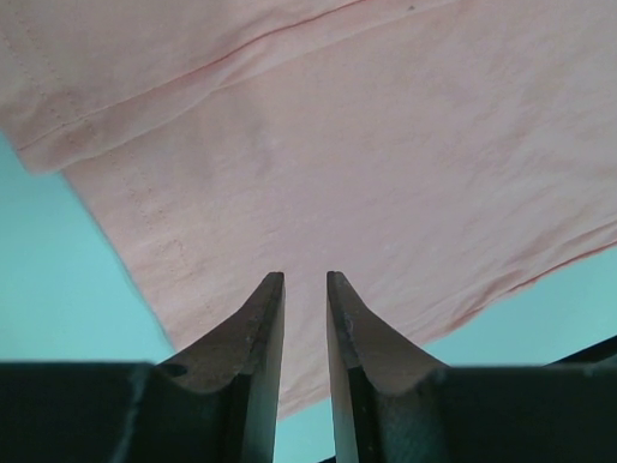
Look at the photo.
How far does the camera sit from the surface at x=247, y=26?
0.157 m

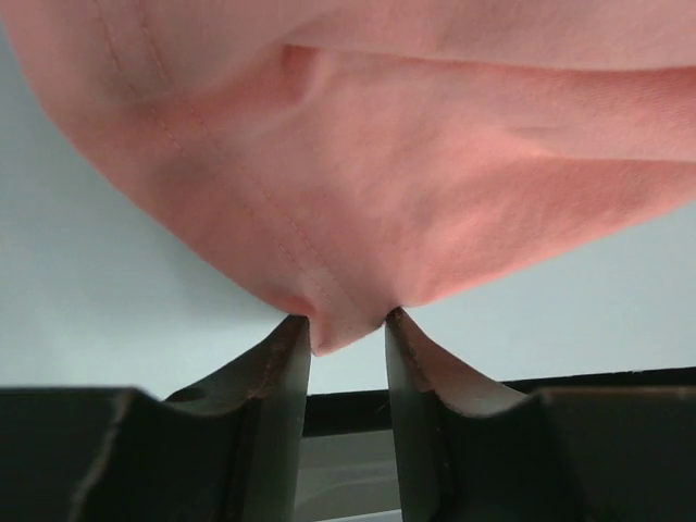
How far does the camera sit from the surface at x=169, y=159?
0.099 m

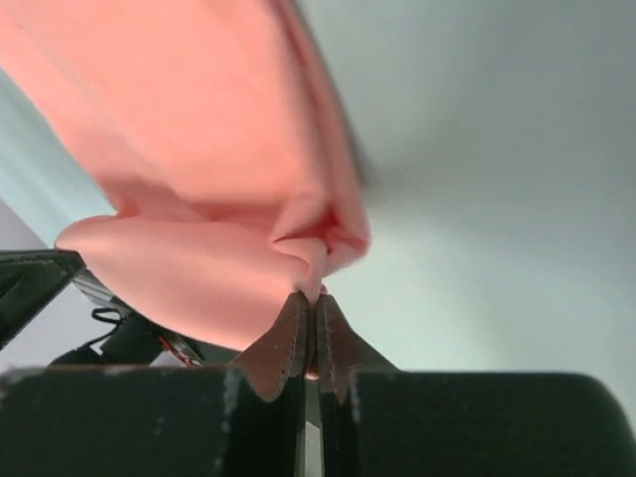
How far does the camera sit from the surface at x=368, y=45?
0.136 m

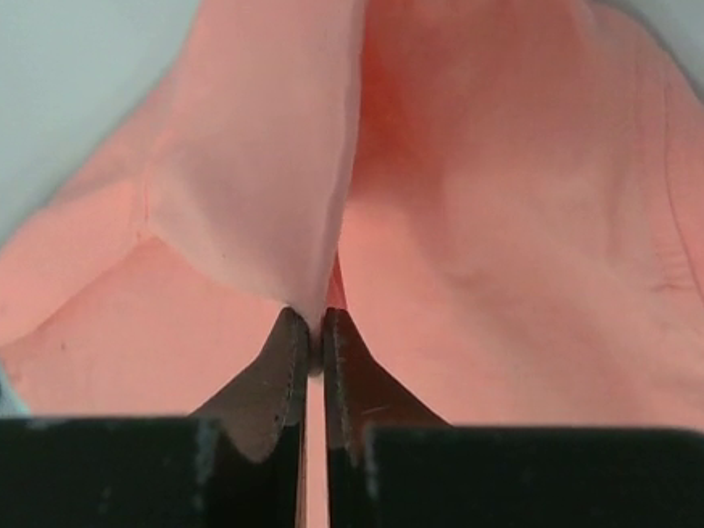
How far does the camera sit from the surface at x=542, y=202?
0.232 m

